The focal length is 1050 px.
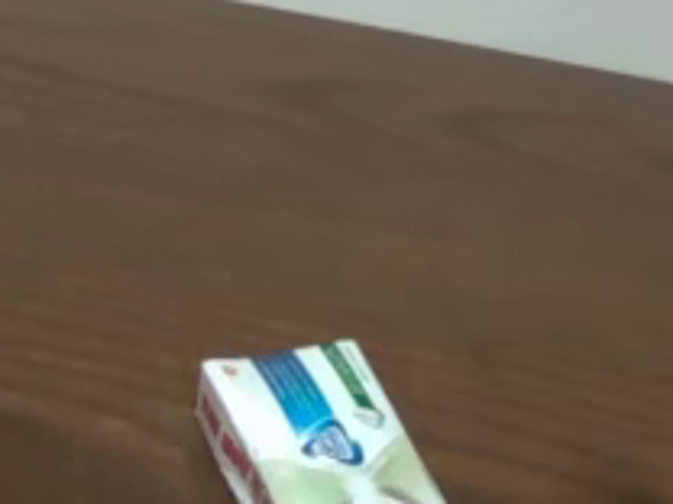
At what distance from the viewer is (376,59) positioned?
0.58m

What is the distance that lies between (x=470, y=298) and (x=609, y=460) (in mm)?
90

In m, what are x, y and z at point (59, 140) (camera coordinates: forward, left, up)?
(0.467, 0.121, 0.049)

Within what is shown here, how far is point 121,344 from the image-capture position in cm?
36.8

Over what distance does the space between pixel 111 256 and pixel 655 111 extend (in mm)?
331

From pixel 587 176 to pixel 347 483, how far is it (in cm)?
27.7

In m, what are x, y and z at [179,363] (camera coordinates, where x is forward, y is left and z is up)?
(0.365, 0.053, -0.038)

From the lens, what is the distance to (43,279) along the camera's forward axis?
0.39 metres

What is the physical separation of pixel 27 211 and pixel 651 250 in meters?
0.27

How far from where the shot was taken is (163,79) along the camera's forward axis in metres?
0.53

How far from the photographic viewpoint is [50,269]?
0.40 meters

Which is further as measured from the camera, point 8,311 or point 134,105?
point 134,105

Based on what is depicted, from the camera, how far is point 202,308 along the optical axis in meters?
0.39

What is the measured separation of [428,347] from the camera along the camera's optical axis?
15.35 inches

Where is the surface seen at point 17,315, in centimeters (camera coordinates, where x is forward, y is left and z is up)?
(37.3, 11.0, -2.1)

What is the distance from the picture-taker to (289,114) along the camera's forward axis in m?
0.52

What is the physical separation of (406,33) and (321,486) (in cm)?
38.6

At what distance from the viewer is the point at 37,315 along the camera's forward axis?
0.37 m

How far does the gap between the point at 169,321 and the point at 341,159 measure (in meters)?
0.14
